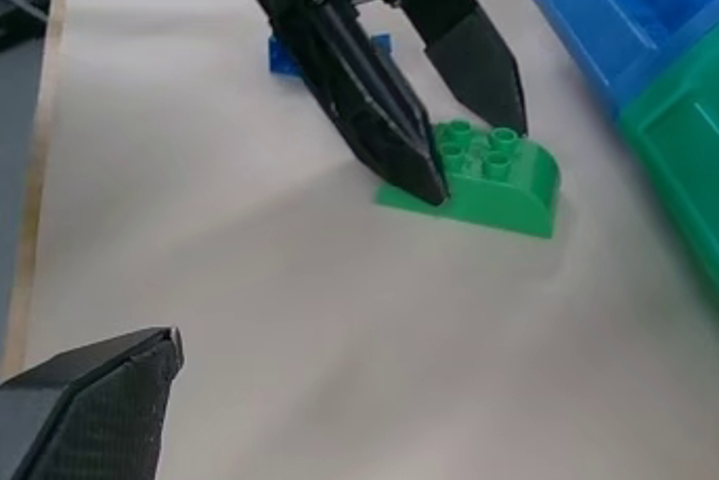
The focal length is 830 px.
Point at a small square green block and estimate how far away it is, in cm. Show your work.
Pixel: (502, 172)
Opposite edges: (463, 220), (481, 131)
Apparent size = √((481 − 463)² + (220 − 131)²) = 91 px
True size ≈ 3.3 cm
Depth = focal length × true size / apparent size = 830 × 3.3 / 91 = 30.1 cm
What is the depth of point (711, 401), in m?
0.232
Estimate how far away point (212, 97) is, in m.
0.331
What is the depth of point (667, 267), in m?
0.275
